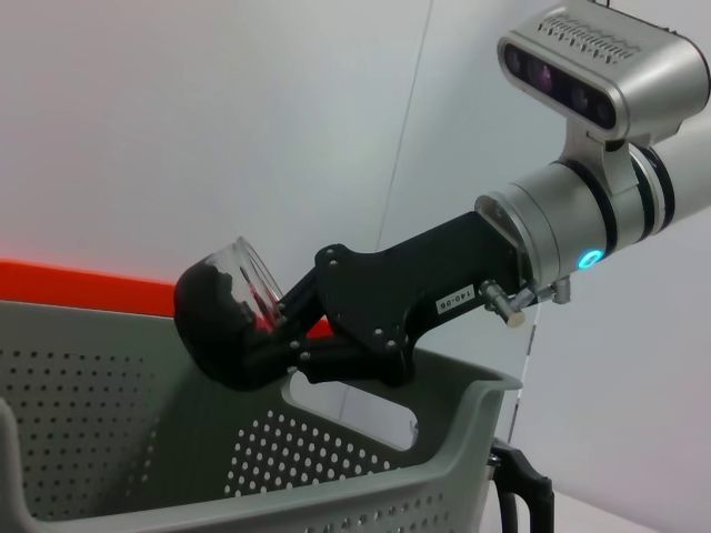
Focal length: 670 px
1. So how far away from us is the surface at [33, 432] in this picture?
0.412 meters.
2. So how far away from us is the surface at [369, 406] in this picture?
0.676 meters.
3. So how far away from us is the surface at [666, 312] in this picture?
0.837 meters.
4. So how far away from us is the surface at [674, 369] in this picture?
0.828 meters.
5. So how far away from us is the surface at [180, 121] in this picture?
0.456 meters.
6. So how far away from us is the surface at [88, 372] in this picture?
0.431 meters.
